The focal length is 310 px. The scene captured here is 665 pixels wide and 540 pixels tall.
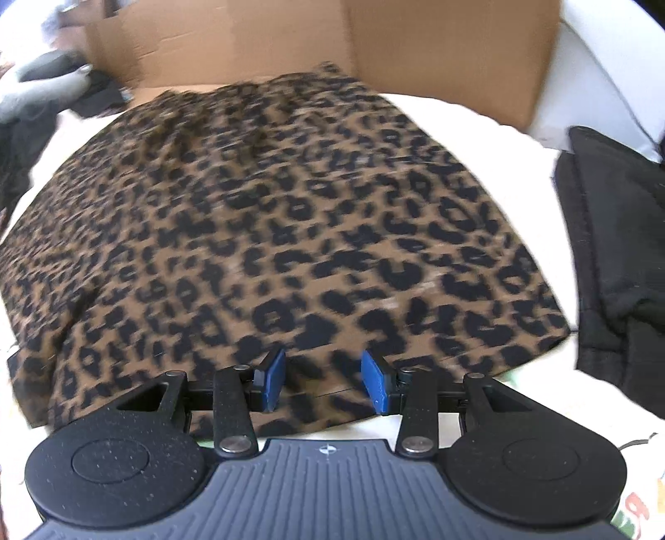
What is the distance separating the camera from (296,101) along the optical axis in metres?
0.320

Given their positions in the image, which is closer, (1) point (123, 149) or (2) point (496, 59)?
(2) point (496, 59)

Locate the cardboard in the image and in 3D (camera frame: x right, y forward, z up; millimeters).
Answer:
(416, 46), at (97, 273, 280)

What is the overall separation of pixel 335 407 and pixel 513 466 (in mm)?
128

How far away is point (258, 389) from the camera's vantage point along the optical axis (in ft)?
0.300

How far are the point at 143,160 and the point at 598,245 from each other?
463 millimetres

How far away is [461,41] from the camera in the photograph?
0.778ft

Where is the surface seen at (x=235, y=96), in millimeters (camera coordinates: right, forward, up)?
(-121, 318, 232)

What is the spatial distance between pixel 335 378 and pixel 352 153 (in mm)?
185

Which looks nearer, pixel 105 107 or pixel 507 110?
pixel 507 110

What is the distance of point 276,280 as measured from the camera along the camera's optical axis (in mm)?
209

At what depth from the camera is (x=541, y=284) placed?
0.575ft

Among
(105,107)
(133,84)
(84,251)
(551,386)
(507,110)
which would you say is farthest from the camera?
(133,84)

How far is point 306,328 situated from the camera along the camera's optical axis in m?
0.191

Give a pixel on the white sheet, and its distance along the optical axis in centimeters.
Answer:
(524, 141), 27.7 centimeters

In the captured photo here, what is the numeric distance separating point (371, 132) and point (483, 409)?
0.277 metres

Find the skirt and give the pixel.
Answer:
[287,224]

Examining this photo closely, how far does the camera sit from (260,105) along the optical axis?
0.980ft

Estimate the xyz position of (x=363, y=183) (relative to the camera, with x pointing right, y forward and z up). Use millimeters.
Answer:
(23, 231, 79)

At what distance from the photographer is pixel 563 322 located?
0.528 ft
